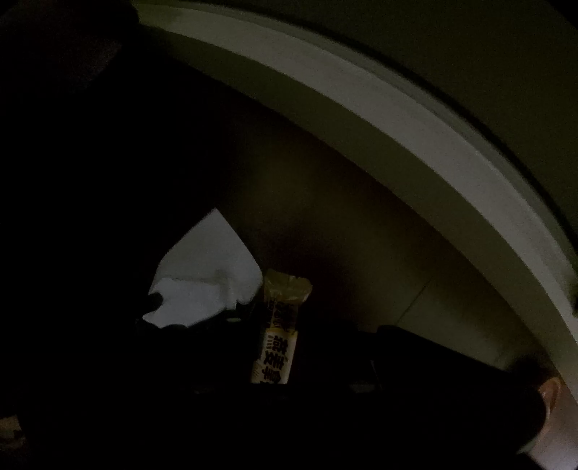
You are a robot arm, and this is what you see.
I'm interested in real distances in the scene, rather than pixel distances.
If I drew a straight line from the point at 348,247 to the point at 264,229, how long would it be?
Best guess: 3.5 inches.

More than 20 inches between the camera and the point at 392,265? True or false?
false

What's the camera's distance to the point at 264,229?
Close to 10.8 inches.

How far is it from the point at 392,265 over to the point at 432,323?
3.1 inches

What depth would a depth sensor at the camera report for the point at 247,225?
Estimated at 10.9 inches.

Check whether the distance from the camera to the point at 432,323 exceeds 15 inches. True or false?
false

